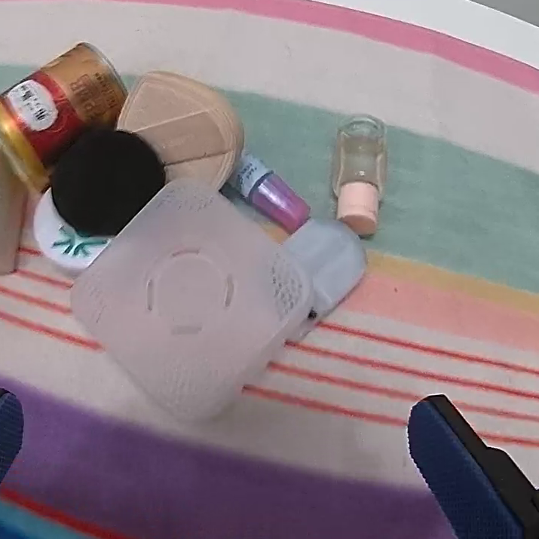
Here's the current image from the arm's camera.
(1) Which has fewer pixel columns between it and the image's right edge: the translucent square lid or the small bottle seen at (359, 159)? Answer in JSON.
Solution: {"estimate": "the small bottle"}
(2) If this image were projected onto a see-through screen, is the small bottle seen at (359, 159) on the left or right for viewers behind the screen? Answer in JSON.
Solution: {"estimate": "left"}
